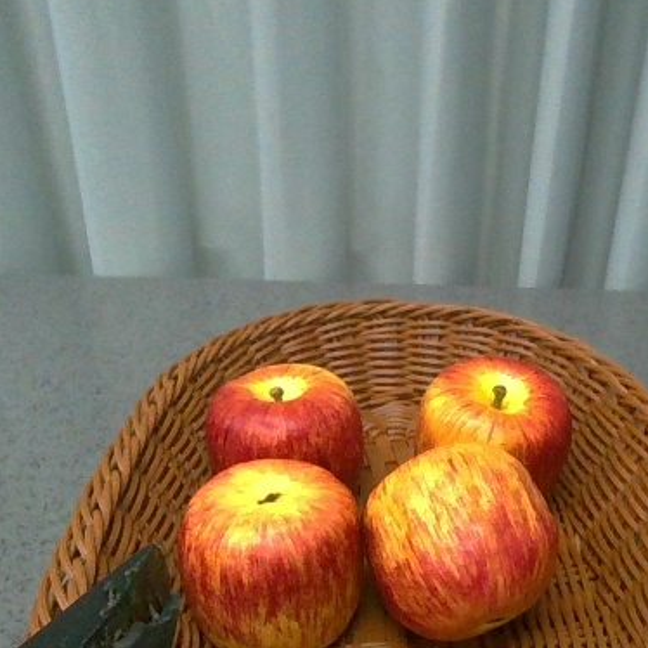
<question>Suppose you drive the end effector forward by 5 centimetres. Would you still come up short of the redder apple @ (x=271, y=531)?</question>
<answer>yes</answer>
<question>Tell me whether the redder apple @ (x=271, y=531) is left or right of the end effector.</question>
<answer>Hmm, left.</answer>
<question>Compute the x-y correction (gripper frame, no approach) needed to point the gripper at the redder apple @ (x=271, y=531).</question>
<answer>You'd move 4.6 centimetres to the left and 8.0 centimetres down.</answer>
